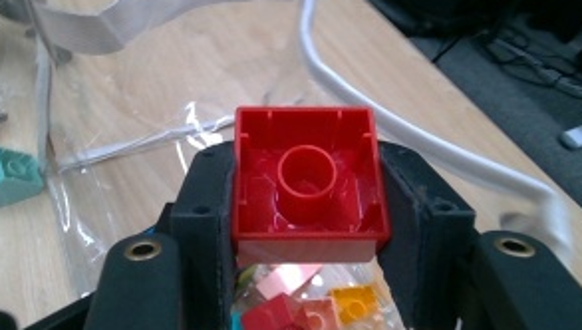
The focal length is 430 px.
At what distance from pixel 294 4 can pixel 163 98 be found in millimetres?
233

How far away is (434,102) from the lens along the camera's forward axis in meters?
0.49

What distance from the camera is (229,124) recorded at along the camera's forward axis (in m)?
0.39

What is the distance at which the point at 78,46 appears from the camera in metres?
0.20

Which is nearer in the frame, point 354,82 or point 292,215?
point 292,215

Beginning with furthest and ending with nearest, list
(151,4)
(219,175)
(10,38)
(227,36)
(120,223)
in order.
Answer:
1. (227,36)
2. (10,38)
3. (120,223)
4. (151,4)
5. (219,175)

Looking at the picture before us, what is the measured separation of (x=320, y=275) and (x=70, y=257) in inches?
7.02

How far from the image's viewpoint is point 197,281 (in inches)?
2.84

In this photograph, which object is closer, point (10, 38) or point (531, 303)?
point (531, 303)

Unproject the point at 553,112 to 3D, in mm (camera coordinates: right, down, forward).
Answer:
(1006, -204, 1703)

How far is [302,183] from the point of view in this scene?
0.340 ft

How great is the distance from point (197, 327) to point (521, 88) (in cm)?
194.3

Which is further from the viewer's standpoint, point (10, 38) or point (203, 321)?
point (10, 38)

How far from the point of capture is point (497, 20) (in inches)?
64.00

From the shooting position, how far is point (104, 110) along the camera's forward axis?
0.37m

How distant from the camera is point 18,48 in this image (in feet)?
1.27

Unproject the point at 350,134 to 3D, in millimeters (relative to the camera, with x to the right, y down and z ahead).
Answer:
(14, -7, 103)

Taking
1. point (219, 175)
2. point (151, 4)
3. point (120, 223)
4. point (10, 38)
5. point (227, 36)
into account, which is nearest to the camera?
point (219, 175)

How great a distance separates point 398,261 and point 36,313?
0.27 m

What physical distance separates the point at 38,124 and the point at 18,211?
75 mm

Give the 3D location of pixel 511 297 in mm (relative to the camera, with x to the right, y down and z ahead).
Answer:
(28, 17, 57)

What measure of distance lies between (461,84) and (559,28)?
0.79 meters

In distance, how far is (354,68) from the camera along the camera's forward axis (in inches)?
19.22
